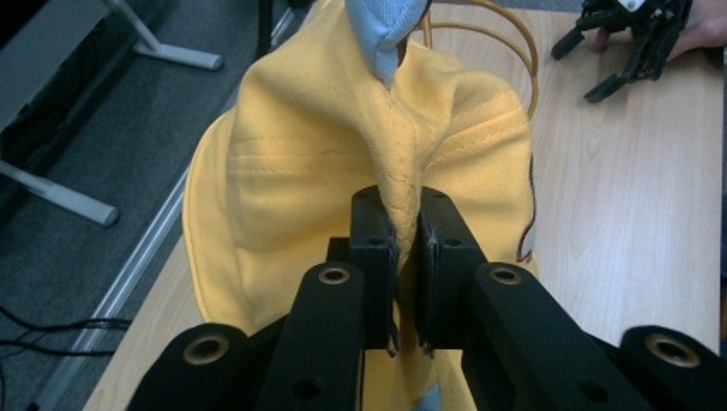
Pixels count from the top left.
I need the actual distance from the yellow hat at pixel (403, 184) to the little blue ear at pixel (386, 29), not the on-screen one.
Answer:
36mm
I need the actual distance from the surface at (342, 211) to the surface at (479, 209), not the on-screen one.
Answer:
52mm
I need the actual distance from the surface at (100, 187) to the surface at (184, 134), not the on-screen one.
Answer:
372mm
